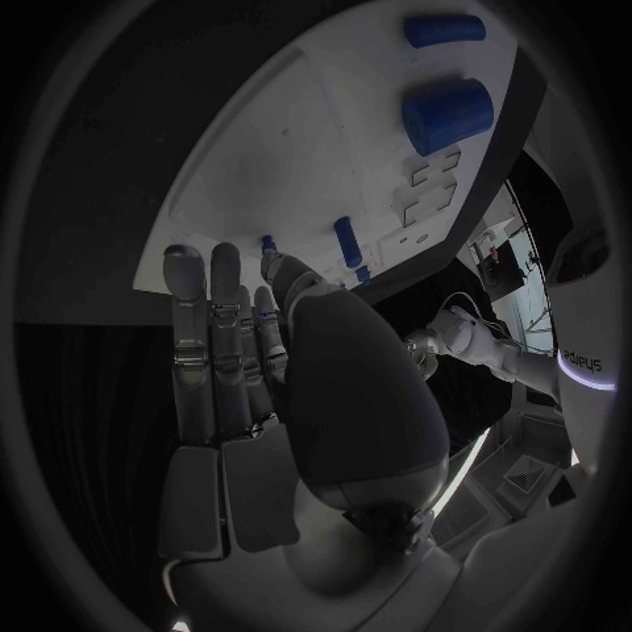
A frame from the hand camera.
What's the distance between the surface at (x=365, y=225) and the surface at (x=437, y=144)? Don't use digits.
five inches

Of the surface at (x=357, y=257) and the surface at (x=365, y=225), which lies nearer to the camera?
the surface at (x=357, y=257)

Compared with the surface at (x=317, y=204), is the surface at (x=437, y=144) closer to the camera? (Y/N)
Y

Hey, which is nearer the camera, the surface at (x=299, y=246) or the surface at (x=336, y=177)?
the surface at (x=336, y=177)

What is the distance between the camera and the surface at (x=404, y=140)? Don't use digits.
four inches

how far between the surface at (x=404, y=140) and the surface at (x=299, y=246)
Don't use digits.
five inches

